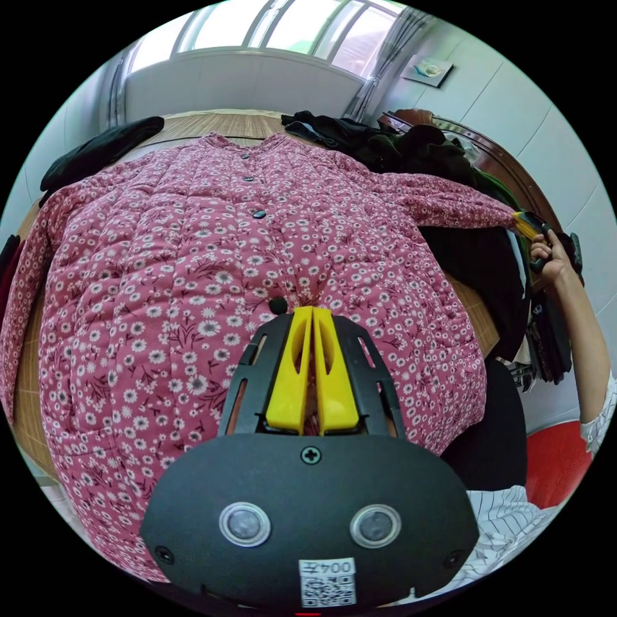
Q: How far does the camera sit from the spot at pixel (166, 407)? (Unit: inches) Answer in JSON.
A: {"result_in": 3.3}
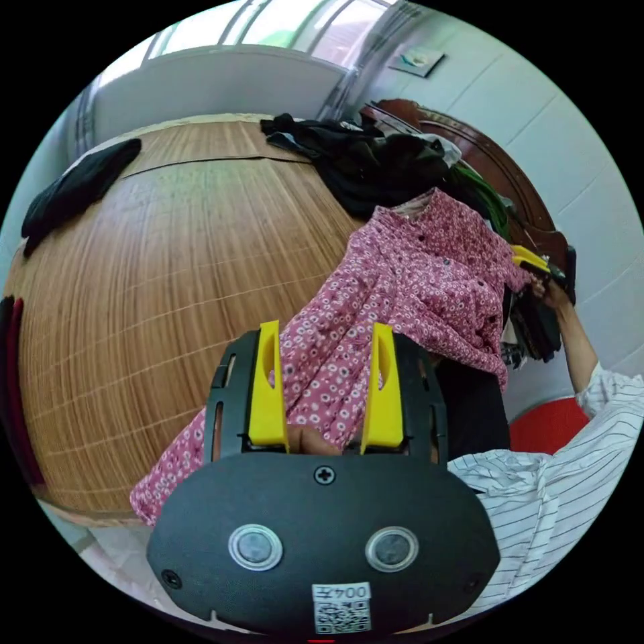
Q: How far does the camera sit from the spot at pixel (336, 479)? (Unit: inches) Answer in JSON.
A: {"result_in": 1.8}
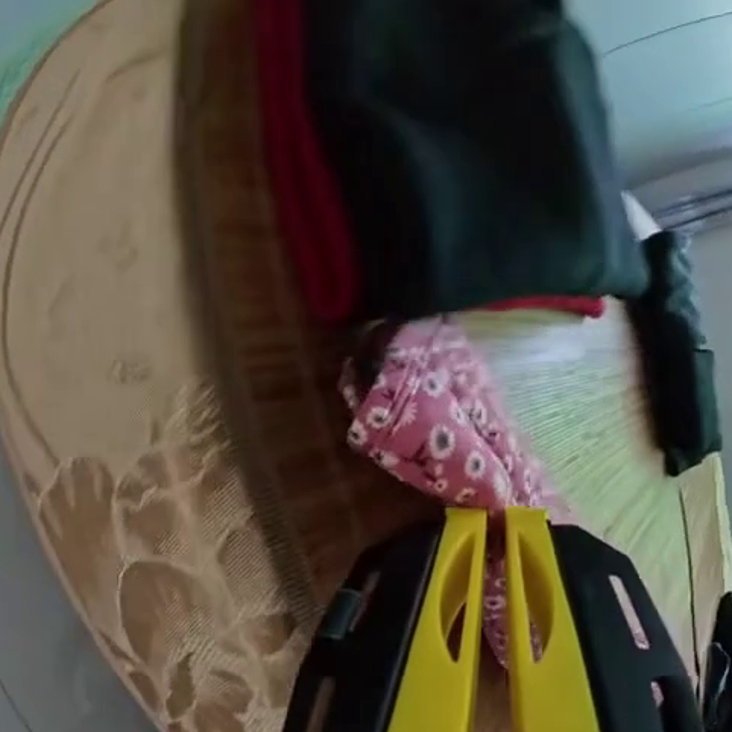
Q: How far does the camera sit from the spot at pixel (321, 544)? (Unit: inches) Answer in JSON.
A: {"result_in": 4.8}
